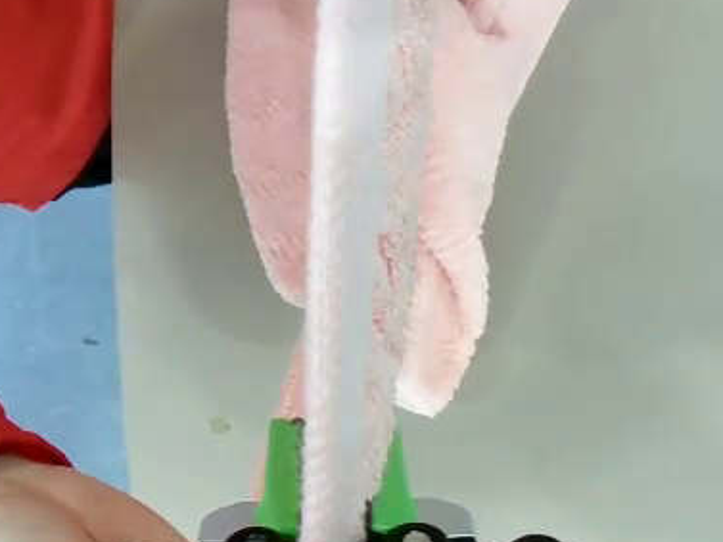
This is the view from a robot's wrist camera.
Camera distance of the spot at (68, 393), in m?
1.805m

Compare the spot at (714, 328) with the spot at (465, 447): which one is closer to the camera?
the spot at (714, 328)

distance from camera to the spot at (4, 94), in m?
0.453m

dist the spot at (714, 328) to the spot at (465, 447), in m?
0.219m

Straight-line distance, the spot at (695, 383) to the spot at (4, 94), in m?
0.562m

For this image, is the camera closer to the spot at (505, 500) or not, when compared with the spot at (10, 69)?
no

